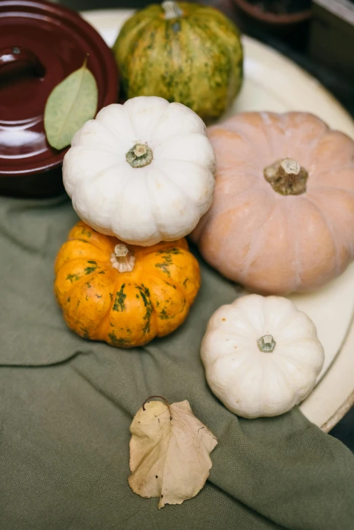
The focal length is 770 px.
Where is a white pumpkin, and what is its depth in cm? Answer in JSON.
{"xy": [142, 171], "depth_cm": 58.0}
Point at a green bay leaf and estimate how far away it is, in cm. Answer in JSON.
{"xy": [70, 107], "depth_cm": 63.9}
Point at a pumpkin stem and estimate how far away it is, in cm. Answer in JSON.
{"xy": [287, 177], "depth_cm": 62.2}
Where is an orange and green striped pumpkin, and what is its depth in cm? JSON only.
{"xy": [123, 287], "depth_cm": 60.1}
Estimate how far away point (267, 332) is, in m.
0.608
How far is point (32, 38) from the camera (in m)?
0.671
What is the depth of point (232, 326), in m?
0.611
